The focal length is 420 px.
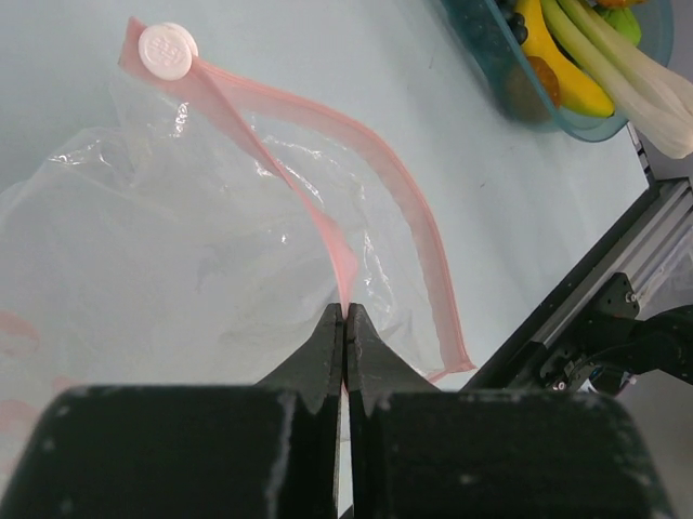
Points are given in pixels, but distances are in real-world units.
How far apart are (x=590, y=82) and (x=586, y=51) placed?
35 mm

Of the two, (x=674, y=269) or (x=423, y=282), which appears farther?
(x=674, y=269)

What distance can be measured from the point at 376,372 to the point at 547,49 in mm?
471

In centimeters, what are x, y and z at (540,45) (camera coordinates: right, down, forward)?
(19.8, -22.5, 43.5)

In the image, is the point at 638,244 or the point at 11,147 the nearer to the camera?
the point at 11,147

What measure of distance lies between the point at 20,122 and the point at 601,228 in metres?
0.619

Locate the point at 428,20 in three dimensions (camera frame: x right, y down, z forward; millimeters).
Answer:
(79, -245, 423)

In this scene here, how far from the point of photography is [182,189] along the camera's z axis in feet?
1.152

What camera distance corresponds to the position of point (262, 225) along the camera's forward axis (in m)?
0.376

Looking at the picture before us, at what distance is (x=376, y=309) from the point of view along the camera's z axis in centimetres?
40.0

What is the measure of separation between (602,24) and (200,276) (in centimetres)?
48.1

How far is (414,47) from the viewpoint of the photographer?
0.416 metres

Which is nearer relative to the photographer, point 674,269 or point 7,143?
point 7,143

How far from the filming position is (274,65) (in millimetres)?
354

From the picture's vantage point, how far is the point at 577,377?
522 mm

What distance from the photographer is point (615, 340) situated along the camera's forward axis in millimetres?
485

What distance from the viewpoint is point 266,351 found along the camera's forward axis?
36.9 cm

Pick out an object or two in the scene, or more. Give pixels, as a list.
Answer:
- white slider (168,47)
